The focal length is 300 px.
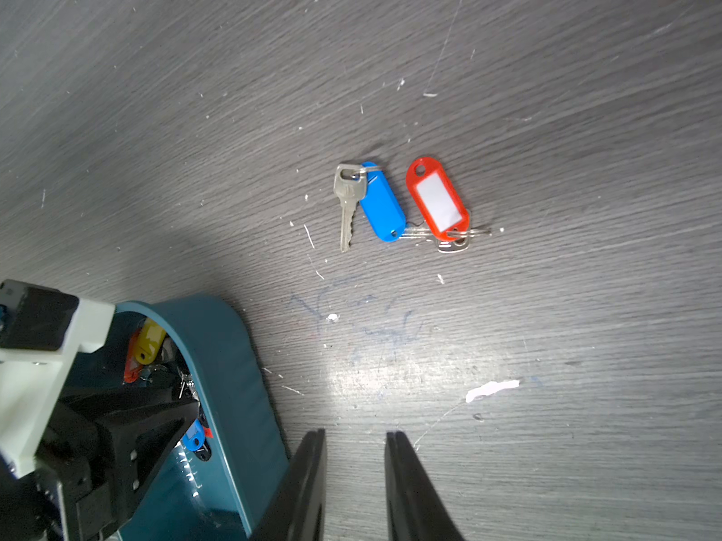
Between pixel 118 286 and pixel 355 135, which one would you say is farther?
pixel 118 286

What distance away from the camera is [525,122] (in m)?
0.157

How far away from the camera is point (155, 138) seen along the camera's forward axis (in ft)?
0.839

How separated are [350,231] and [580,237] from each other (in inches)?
5.15

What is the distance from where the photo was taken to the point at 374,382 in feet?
0.725

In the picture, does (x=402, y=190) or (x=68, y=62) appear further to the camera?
(x=68, y=62)

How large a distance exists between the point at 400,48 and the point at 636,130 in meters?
0.124

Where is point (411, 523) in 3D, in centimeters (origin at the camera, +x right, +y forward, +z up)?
(1.0, 5.9, -4.6)

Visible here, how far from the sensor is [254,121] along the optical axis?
217 millimetres

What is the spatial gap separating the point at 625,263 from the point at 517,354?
0.230 feet

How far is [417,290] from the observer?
196mm

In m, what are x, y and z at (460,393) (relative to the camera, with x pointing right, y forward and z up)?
(0.065, 0.198, -0.076)

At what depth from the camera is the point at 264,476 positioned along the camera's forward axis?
0.713ft

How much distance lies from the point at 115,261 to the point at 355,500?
31.3cm

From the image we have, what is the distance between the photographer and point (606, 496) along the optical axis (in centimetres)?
17.6

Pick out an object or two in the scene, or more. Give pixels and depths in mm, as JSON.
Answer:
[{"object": "blue tag", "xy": [377, 201], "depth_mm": 187}, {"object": "red tag", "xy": [436, 199], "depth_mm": 175}]

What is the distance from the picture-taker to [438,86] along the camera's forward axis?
16.9 cm
